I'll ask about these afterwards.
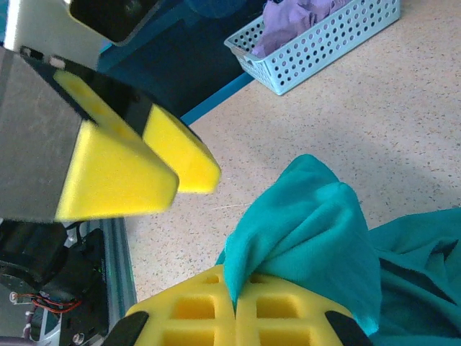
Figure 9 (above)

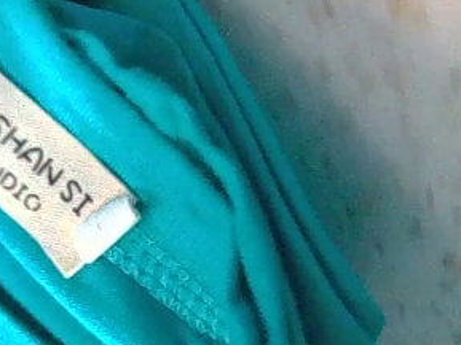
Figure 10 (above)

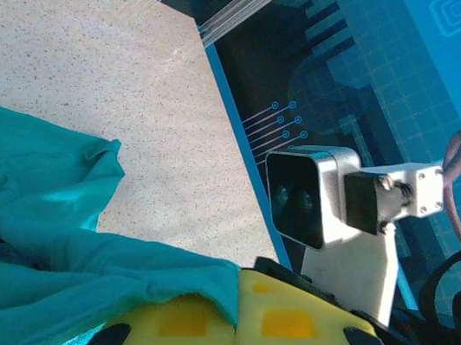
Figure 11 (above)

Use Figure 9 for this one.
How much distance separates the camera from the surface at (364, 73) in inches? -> Around 18.2 in.
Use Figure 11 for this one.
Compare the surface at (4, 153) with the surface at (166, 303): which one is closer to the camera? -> That's the surface at (166, 303).
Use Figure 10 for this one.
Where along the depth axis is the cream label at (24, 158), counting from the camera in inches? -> I'd estimate 3.8 in.
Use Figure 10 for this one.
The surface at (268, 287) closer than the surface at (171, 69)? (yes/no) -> Yes.
